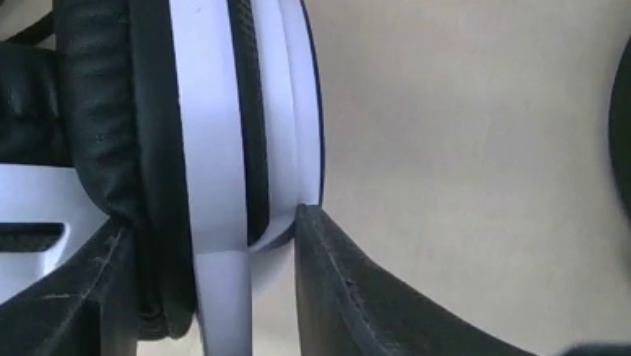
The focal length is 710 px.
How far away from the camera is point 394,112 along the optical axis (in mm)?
238

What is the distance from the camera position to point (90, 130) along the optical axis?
121 mm

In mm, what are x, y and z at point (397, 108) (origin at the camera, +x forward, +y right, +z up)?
(238, 26, 23)

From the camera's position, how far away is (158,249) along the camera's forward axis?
0.128 metres

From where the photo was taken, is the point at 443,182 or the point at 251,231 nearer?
the point at 251,231

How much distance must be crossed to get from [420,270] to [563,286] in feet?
0.178

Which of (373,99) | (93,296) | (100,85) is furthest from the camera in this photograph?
(373,99)

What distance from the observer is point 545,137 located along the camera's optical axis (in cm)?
25.3

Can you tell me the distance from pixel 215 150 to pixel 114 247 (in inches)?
0.97

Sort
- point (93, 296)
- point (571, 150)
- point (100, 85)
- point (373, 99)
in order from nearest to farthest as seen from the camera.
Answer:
point (93, 296) → point (100, 85) → point (373, 99) → point (571, 150)

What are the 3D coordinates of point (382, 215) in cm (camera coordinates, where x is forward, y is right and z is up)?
(24.3, 2.2, -1.2)

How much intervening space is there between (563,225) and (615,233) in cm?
2.1

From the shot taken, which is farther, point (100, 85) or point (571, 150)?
point (571, 150)

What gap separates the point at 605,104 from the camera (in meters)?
0.257

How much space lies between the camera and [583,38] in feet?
0.823

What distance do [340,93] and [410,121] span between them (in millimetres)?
26

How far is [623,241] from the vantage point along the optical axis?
0.876 ft

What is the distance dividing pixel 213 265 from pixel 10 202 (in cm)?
3.9

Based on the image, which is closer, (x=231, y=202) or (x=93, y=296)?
(x=93, y=296)

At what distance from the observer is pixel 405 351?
0.257 ft

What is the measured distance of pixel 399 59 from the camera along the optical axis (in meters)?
0.236

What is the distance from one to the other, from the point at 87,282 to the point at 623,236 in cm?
21.9

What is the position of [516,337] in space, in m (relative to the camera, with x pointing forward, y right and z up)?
(0.263, 0.070, -0.056)
